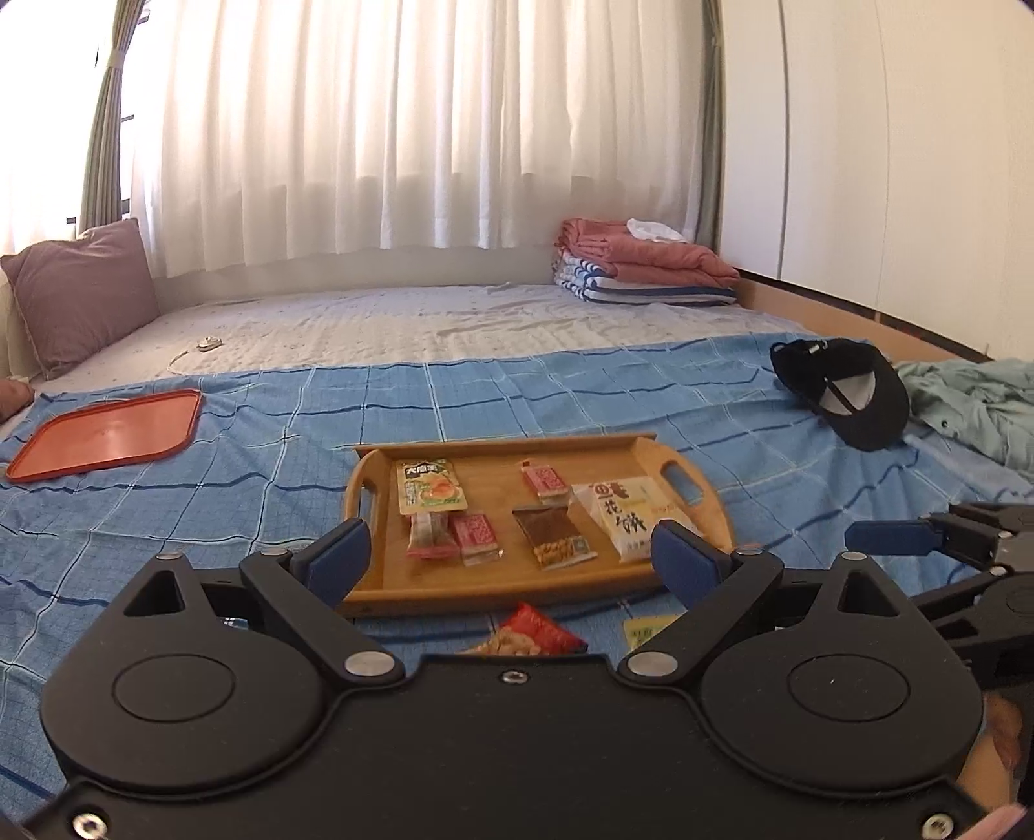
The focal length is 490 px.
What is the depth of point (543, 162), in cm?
161.4
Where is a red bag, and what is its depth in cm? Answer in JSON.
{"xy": [534, 634], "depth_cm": 30.3}
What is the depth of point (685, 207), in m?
1.80
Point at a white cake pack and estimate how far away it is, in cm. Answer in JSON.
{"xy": [624, 514], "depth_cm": 43.6}
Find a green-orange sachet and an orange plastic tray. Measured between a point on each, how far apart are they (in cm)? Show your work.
Green-orange sachet: pixel (428, 486), depth ≈ 49.1 cm
Orange plastic tray: pixel (107, 433), depth ≈ 57.1 cm
Gap across the image ≈ 56.9 cm
Depth gap = 57.1 - 49.1 = 8.0 cm
Straight-line distance = √(gap across the image² + depth gap²) = √(56.9² + 8.0²) = 57.5 cm
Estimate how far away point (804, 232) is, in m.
1.21
